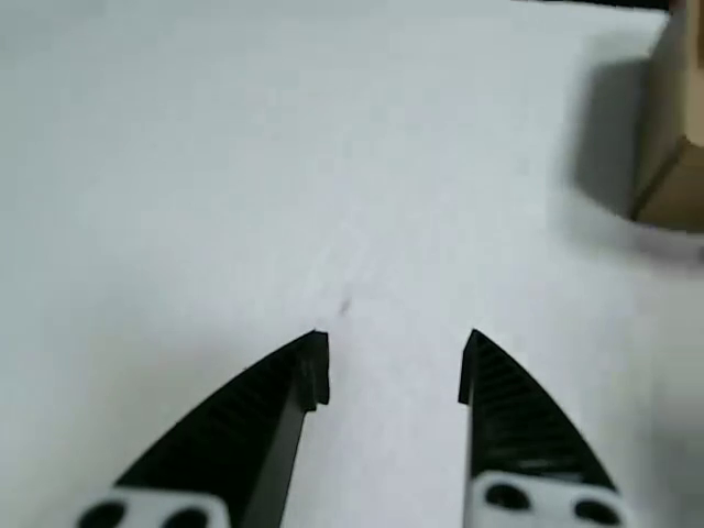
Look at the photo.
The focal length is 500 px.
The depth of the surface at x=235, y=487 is 0.080 m.
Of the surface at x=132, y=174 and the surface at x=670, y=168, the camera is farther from the surface at x=132, y=174.
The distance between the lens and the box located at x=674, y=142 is 0.223 m.
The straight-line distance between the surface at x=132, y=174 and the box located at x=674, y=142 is 0.271 m.
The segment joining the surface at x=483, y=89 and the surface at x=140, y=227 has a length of 0.217 m.
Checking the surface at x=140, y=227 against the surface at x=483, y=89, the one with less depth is the surface at x=140, y=227.
